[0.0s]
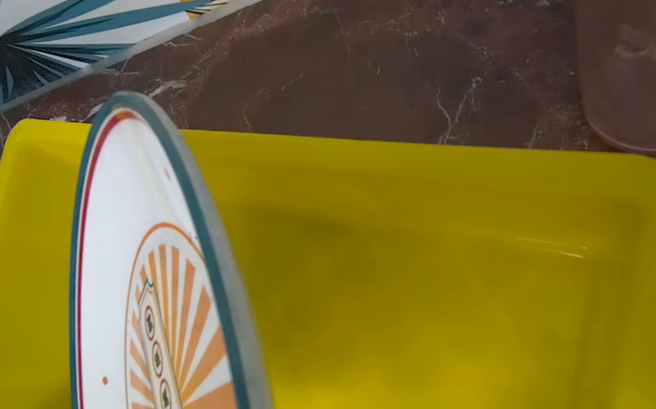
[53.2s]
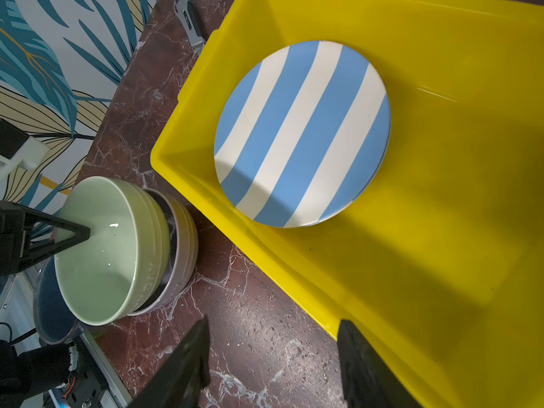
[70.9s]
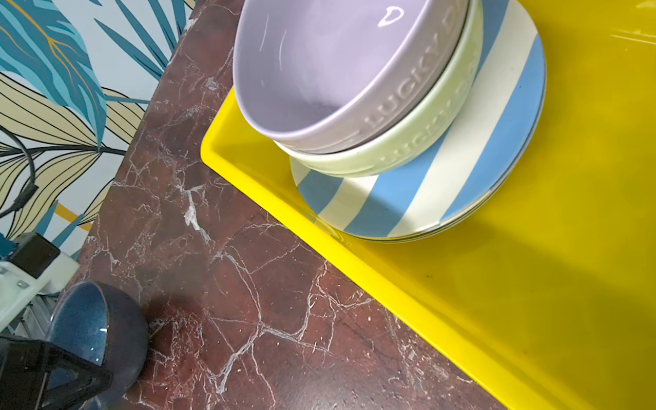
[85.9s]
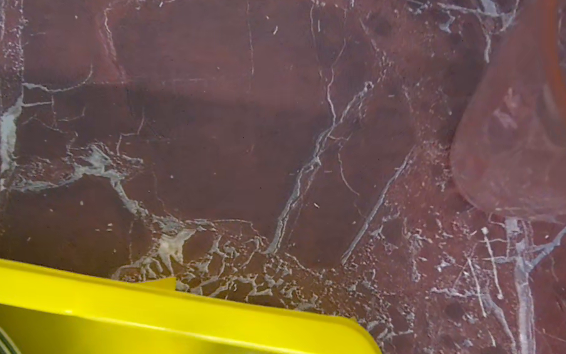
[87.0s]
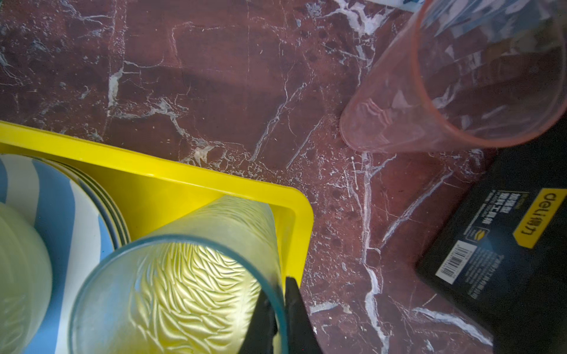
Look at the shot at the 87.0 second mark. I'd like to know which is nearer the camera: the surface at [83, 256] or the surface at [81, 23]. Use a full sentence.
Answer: Of the surface at [83, 256] and the surface at [81, 23], the one in front from the camera's view is the surface at [83, 256].
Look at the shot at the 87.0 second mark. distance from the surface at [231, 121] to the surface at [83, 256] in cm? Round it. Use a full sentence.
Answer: The segment joining the surface at [231, 121] and the surface at [83, 256] has a length of 18 cm.
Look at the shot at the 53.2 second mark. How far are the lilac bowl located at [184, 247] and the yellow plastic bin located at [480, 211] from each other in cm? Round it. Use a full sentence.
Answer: The distance from the lilac bowl located at [184, 247] to the yellow plastic bin located at [480, 211] is 32 cm.
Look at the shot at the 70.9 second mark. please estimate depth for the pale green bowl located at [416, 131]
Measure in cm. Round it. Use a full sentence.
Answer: The camera is separated from the pale green bowl located at [416, 131] by 20 cm.
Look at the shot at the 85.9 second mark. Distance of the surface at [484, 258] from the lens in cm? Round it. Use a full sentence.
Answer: From where the picture was taken, the surface at [484, 258] is about 22 cm away.
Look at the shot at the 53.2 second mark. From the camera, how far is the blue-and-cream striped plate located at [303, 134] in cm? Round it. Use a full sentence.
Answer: The z-distance from the camera to the blue-and-cream striped plate located at [303, 134] is 25 cm.
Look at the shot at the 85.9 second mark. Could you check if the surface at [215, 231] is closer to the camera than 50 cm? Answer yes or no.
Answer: Yes.
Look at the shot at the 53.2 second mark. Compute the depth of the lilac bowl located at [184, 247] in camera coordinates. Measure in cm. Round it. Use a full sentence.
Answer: Along the camera's viewing axis, the lilac bowl located at [184, 247] is 29 cm out.
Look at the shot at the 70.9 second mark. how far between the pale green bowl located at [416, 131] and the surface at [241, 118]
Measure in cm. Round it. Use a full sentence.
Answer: The distance from the pale green bowl located at [416, 131] to the surface at [241, 118] is 17 cm.
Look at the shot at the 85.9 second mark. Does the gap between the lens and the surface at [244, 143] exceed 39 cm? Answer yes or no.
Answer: No.
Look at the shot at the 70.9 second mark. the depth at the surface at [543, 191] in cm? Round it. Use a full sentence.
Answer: The surface at [543, 191] has a depth from the camera of 24 cm.
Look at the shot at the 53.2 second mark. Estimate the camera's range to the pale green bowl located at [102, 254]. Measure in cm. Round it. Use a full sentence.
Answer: Along the camera's viewing axis, the pale green bowl located at [102, 254] is 32 cm out.
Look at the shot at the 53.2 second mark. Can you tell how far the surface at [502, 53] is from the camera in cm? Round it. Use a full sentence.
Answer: The surface at [502, 53] is at a depth of 17 cm.
